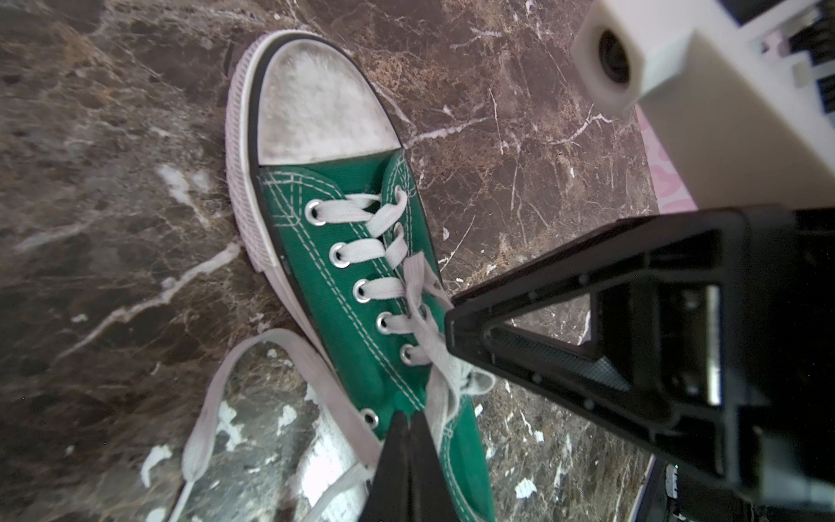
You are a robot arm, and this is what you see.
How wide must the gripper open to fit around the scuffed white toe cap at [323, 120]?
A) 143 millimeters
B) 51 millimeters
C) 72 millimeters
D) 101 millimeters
B)
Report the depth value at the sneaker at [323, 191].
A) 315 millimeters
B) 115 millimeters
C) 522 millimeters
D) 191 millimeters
B)
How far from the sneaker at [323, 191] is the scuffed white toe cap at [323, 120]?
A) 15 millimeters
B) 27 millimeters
B)
